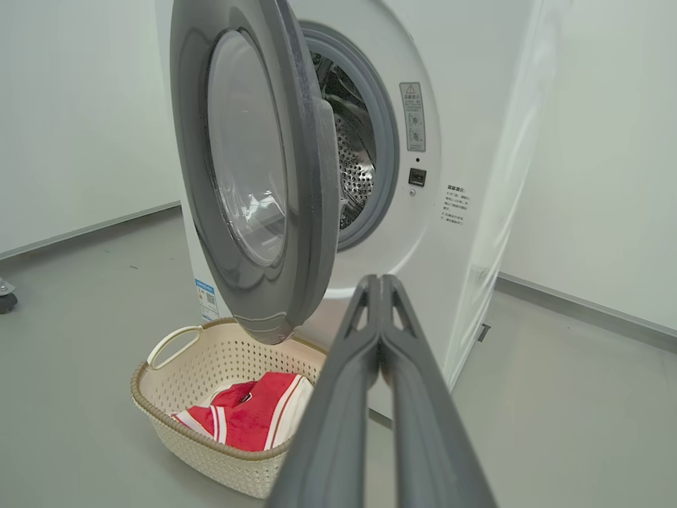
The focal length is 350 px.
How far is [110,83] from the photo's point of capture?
110.2 cm

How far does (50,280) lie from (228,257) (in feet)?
2.45

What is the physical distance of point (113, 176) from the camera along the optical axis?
1.17 m

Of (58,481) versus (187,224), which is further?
(187,224)

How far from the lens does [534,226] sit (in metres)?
0.90

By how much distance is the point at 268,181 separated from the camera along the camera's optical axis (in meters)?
0.60

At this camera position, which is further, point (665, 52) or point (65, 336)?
point (65, 336)

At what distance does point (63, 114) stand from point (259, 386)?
99.2cm

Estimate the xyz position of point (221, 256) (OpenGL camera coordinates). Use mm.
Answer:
(-210, -5, -637)

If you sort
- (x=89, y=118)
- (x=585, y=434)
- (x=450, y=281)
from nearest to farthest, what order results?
(x=450, y=281)
(x=585, y=434)
(x=89, y=118)

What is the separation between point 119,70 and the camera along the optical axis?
111.3cm

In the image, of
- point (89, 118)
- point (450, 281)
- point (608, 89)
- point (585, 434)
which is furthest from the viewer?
point (89, 118)

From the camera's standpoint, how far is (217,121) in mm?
593

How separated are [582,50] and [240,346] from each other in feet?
3.11

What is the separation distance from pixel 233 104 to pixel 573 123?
0.74 m

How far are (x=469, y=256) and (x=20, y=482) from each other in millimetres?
708

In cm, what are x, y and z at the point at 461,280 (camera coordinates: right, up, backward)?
(15.6, -3.3, -43.2)

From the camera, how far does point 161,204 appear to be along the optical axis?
1.32 meters

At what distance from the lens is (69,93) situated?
102.8cm

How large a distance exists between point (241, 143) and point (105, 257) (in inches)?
33.66

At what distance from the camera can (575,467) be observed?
52.1cm

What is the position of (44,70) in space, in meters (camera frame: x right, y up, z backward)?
(-0.777, 0.483, -0.969)

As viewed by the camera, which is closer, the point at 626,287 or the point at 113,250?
the point at 626,287
